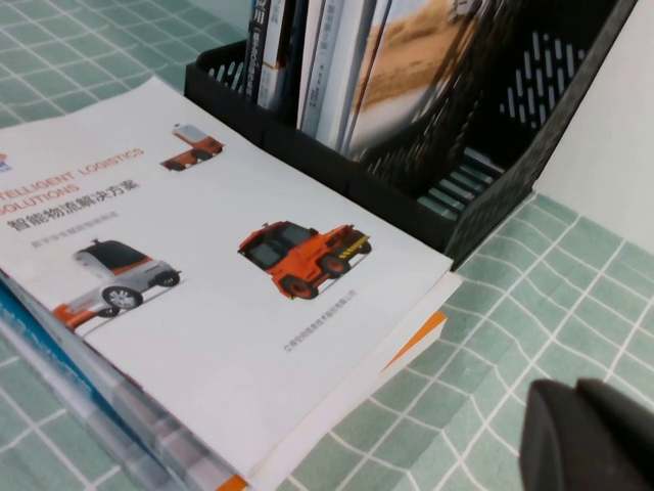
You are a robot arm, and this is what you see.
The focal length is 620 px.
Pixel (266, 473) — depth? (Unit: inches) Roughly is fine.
around 12 inches
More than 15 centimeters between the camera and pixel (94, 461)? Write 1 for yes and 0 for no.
1
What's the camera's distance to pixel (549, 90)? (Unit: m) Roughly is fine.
around 0.62 meters
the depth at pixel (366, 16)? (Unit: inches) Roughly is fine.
around 17 inches
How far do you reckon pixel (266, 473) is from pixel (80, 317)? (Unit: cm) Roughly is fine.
around 13 centimeters
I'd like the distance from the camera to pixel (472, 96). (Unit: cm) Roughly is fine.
around 59 centimeters
